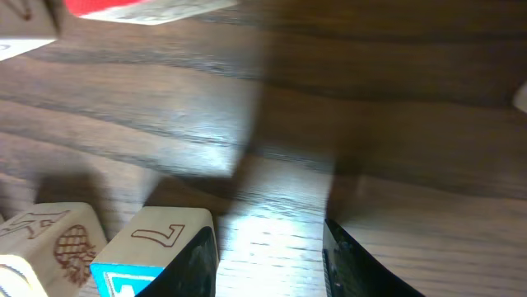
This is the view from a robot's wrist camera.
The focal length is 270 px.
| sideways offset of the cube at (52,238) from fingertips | left: 7 centimetres |
